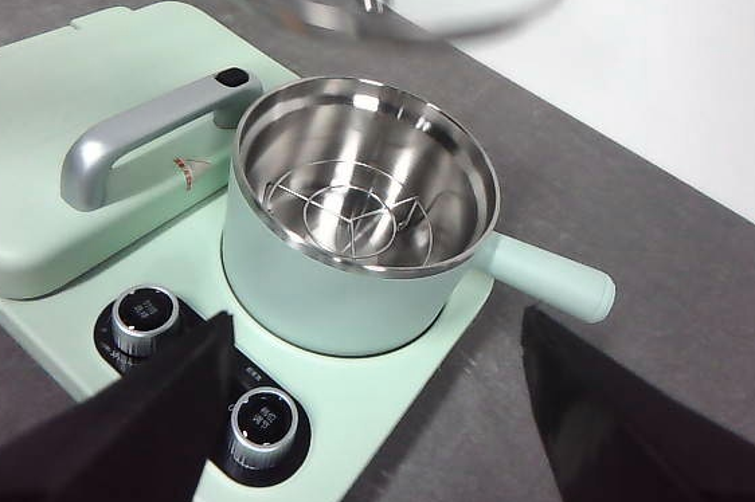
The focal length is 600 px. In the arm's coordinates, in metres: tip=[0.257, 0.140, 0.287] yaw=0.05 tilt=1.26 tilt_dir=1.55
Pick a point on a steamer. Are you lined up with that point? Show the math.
Steamer: pixel (341, 282)
Spot straight below the gripper: below the image
Gap right in the image ≈ 0.010 m
Gap up in the image ≈ 0.125 m
Image right, in the arm's axes = (cos(yaw), sin(yaw)) = (cos(0.05), sin(0.05)) = (0.999, 0.050)
Image up, in the arm's axes = (-sin(yaw), cos(yaw)) = (-0.050, 0.999)
Move = gap right × image right + gap up × image up = 0.010 × (0.999, 0.050) + 0.125 × (-0.050, 0.999) = (0.004, 0.125) m
Goal = tip + move = (0.257, 0.140) + (0.004, 0.125) = (0.261, 0.265) m
Length of the move = √(0.004² + 0.125²) = 0.125 m
Lined up (within 0.02 m)? 0.125 ≥ 0.02, so no
